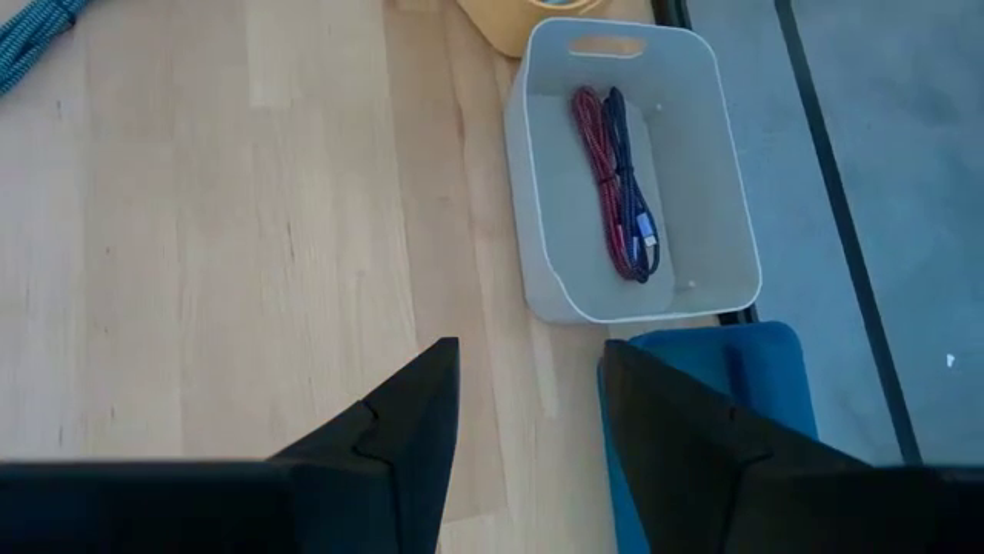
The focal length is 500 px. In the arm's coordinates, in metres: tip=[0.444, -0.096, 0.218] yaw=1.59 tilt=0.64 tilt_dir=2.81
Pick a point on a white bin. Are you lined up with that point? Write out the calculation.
White bin: pixel (704, 282)
Where the gripper would land if lowered vertically: (417, 383)
Gap right in the image ~ 0.200 m
Gap up in the image ~ 0.072 m
Image right, in the arm's axes = (cos(yaw), sin(yaw)) = (cos(1.59), sin(1.59)) = (-0.019, 1.000)
Image up, in the arm's axes = (-sin(yaw), cos(yaw)) = (-1.000, -0.019)
Move = gap right * image right + gap up * image up = 0.200 * (-0.019, 1.000) + 0.072 * (-1.000, -0.019) = (-0.076, 0.199) m
Target = tip + move = (0.444, -0.096) + (-0.076, 0.199) = (0.368, 0.103) m
Length of the move = sqrt((-0.076)**2 + 0.199**2) = 0.213 m
Lined up (within 0.02 m)? 0.213 >= 0.02, so no
